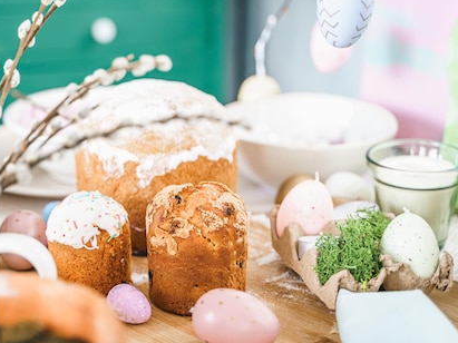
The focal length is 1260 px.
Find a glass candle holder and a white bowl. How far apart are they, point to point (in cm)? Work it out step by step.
Glass candle holder: at (418, 179), depth ≈ 105.6 cm
White bowl: at (309, 135), depth ≈ 125.6 cm
Offset in the image plane ≈ 8.0 cm
Depth offset = 125.6 - 105.6 = 20.0 cm
Distance = √(offset in the image plane² + depth offset²) = √(8.0² + 20.0²) = 21.5 cm
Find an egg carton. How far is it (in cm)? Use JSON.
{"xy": [346, 278], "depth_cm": 94.1}
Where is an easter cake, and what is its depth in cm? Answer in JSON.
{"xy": [154, 146], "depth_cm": 104.8}
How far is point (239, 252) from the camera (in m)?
0.96
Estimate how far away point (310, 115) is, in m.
1.27
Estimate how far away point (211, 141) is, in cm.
106.1
